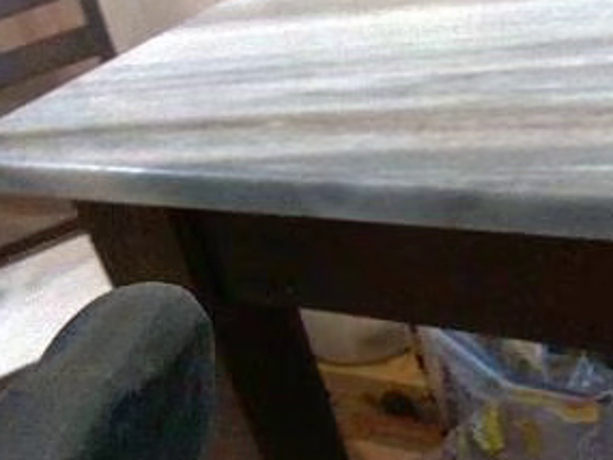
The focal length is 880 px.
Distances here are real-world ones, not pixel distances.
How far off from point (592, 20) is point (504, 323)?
0.15 meters

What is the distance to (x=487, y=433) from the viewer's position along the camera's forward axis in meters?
0.83

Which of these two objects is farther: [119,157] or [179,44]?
[179,44]

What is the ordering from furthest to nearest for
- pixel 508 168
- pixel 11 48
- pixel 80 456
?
pixel 11 48 > pixel 508 168 > pixel 80 456

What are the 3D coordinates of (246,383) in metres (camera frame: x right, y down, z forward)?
(-0.032, 0.083, 0.481)

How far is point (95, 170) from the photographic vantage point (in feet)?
1.27

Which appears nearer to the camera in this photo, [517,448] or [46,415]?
[46,415]

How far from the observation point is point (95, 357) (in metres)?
0.08

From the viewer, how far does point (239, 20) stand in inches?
21.72

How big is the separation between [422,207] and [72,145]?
193 millimetres

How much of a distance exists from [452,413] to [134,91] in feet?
1.95

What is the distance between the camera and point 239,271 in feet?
1.42

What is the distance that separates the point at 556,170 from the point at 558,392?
1.799 ft

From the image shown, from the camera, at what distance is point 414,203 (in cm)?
29.5

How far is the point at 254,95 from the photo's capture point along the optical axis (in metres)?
0.42

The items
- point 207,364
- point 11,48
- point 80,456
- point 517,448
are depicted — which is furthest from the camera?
point 11,48

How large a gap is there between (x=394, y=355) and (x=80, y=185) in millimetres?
830

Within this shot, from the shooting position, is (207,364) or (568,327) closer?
(207,364)

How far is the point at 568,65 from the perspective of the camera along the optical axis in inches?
13.90

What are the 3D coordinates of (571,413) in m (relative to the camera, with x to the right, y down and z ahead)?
(0.243, 0.169, 0.773)

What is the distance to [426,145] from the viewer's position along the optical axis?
1.047 feet

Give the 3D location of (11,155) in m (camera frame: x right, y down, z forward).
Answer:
(-0.132, -0.033, 0.427)

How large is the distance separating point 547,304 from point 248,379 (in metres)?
0.20
